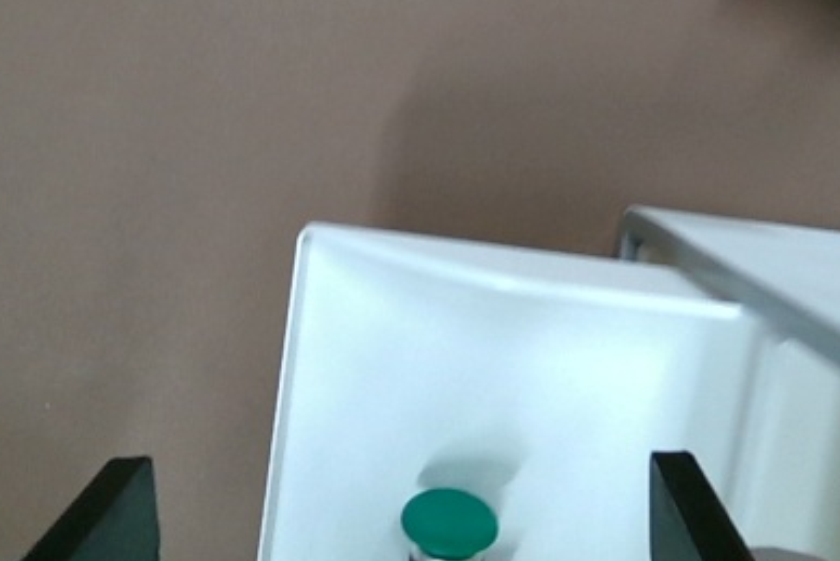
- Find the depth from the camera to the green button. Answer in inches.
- about 12.8 inches
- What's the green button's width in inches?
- about 1.4 inches
